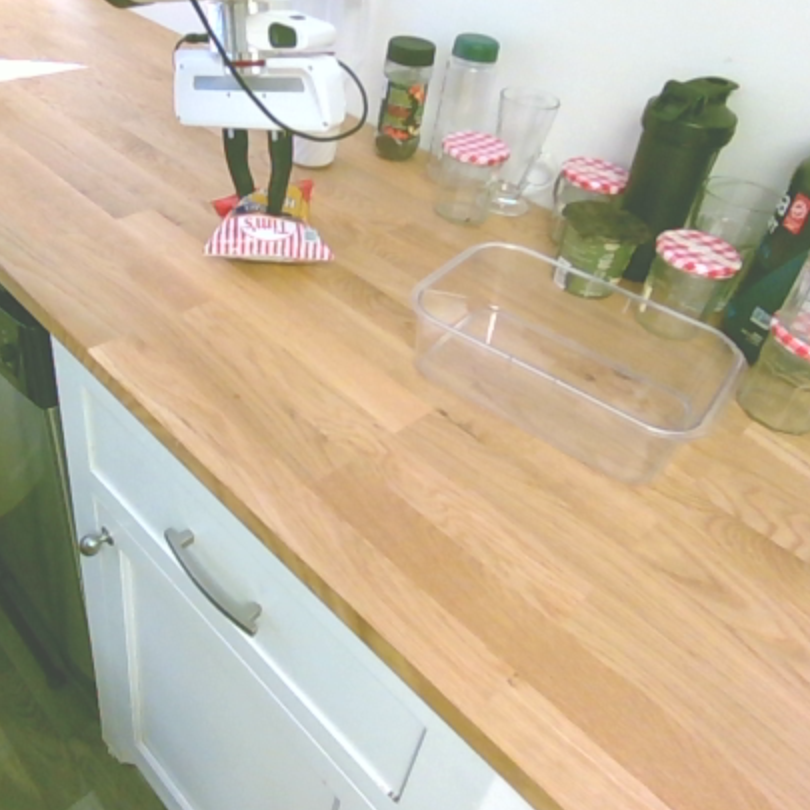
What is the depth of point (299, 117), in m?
0.796
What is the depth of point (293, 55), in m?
0.764
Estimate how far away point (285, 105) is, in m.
0.799
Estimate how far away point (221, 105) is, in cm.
83.9
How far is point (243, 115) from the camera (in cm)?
83.0
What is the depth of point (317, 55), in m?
0.768
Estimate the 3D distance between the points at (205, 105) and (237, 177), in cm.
8.4
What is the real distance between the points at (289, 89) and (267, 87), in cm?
2.8
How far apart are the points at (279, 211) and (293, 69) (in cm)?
15.5
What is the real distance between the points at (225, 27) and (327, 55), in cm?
10.5
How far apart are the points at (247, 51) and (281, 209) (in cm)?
17.1
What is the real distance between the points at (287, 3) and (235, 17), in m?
0.058
